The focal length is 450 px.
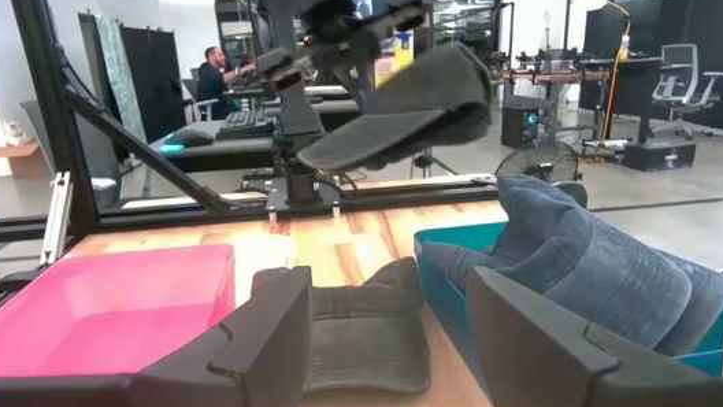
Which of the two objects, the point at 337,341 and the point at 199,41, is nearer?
the point at 337,341

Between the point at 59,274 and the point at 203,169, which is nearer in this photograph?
the point at 59,274

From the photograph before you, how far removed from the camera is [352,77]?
1.498 feet

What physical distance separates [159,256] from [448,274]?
1.012ft

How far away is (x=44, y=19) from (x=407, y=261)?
62.7 cm

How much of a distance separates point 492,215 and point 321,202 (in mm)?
287

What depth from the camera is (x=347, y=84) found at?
458 mm

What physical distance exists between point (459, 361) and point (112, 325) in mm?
355

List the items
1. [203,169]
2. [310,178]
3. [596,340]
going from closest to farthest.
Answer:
[596,340] → [310,178] → [203,169]

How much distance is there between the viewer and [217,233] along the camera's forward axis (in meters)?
0.705

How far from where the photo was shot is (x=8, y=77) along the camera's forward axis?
14.638 feet

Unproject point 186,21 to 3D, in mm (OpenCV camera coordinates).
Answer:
(-1929, -2009, 4847)

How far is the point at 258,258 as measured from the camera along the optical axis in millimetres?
609

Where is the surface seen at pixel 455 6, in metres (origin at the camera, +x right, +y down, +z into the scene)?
(1.079, -2.270, 5.130)

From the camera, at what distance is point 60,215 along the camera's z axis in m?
0.659

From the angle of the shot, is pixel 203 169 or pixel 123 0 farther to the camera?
pixel 123 0

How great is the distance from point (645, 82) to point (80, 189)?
5.070 metres

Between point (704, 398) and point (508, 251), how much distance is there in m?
0.380

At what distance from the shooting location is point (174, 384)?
39mm

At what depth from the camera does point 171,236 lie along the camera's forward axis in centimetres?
70.1

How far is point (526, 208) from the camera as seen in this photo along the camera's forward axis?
1.327ft

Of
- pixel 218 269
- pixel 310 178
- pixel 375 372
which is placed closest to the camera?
pixel 375 372

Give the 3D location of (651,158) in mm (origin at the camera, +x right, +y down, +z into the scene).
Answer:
(2501, -389, 3847)
